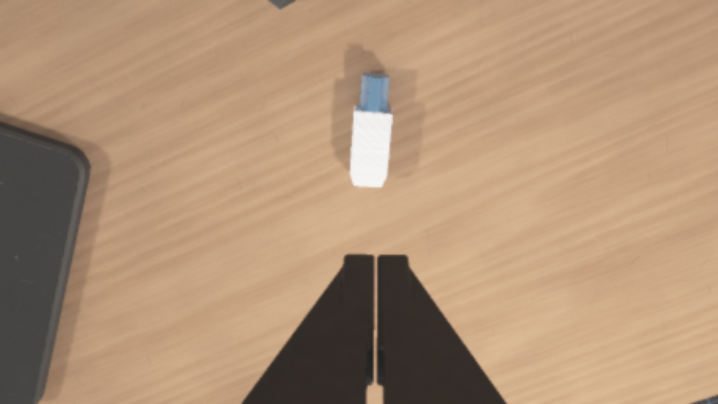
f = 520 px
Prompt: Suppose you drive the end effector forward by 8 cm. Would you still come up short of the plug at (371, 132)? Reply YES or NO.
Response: YES.

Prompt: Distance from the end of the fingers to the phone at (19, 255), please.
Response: About 21.9 cm.

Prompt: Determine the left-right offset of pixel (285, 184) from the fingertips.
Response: 4.3 cm left.

